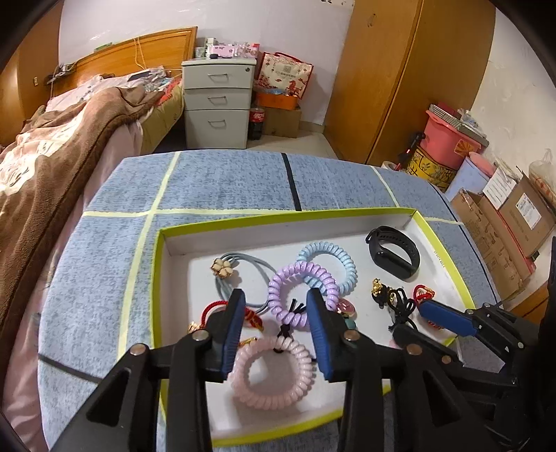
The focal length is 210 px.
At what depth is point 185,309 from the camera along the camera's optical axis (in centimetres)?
14.4

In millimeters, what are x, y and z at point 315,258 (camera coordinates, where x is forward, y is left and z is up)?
(191, -36, -17)

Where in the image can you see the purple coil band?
(302, 271)

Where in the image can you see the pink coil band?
(274,372)

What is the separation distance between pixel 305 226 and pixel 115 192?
229 mm

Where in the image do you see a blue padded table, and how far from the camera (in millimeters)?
[226,180], 244 millimeters

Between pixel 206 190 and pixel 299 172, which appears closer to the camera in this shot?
pixel 206 190

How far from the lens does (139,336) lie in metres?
0.123

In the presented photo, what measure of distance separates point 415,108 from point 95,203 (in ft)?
3.874

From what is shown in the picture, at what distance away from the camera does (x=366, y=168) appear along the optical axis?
317 millimetres

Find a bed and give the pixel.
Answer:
(51, 156)

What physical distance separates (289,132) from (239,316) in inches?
61.78

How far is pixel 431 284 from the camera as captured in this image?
19.2 centimetres

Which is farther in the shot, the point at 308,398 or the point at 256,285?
the point at 256,285

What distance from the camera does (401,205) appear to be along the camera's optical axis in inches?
10.75

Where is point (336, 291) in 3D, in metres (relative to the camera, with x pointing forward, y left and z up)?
(0.156, -0.047, -0.040)

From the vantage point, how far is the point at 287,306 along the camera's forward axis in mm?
159

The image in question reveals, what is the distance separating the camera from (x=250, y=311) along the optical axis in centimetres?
13.9

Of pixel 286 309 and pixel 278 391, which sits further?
pixel 286 309

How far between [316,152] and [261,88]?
592mm

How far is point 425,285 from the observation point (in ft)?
0.621
